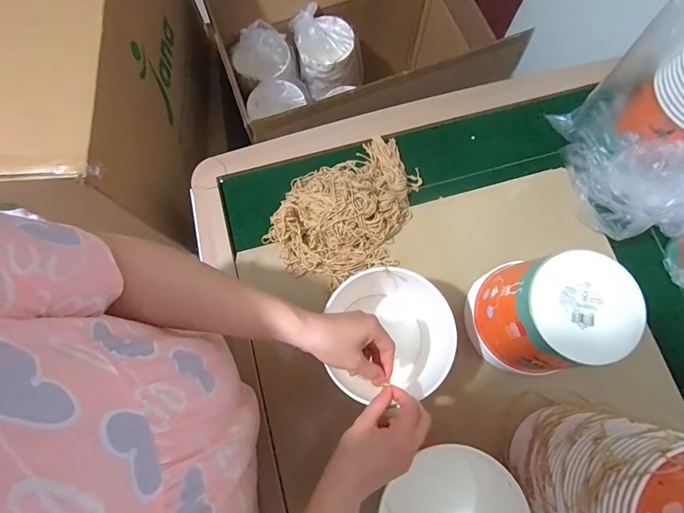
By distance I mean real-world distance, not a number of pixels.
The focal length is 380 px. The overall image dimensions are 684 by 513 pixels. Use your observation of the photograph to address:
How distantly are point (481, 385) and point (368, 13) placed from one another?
1173 mm

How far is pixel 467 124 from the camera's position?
68.2 centimetres

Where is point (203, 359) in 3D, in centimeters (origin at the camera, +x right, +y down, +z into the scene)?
(-13.1, 9.7, 36.0)

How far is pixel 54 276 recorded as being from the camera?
263 mm

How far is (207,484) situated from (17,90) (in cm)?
77.1

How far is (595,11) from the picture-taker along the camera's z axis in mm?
1050

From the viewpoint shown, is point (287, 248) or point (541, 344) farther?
point (287, 248)

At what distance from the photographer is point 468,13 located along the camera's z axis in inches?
48.76

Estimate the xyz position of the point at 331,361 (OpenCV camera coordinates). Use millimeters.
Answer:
(-11, 109, 393)

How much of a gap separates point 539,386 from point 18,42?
1.022 meters

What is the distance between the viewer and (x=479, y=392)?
0.570 metres

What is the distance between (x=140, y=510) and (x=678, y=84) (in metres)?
0.757

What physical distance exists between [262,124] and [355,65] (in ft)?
1.772

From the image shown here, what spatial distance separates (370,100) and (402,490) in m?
0.736

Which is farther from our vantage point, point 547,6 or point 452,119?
point 547,6

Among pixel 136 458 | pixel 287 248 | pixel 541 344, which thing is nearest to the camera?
pixel 136 458

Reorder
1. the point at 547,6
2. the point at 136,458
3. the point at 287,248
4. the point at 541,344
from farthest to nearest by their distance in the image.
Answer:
the point at 547,6
the point at 287,248
the point at 541,344
the point at 136,458

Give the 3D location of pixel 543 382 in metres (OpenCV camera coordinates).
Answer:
(0.299, 0.187, 0.565)

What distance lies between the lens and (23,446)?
195 mm

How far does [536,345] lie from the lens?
430 mm

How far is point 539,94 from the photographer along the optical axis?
689 mm

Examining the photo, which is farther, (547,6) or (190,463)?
(547,6)

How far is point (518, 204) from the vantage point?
25.00 inches
